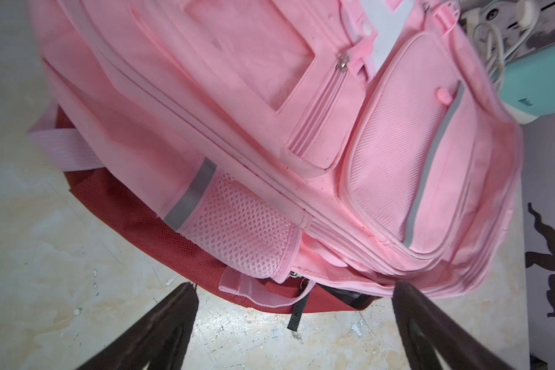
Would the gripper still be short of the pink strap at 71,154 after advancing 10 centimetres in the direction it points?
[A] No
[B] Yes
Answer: A
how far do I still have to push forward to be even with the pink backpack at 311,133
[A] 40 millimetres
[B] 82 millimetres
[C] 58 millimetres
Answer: B
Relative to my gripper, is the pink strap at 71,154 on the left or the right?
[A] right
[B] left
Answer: B
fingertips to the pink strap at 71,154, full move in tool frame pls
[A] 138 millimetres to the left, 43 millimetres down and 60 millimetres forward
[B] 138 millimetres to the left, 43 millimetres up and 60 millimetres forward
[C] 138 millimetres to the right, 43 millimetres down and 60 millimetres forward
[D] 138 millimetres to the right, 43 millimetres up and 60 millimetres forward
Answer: B
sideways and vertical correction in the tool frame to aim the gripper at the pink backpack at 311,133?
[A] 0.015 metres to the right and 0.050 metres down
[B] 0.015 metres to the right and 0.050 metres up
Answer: B
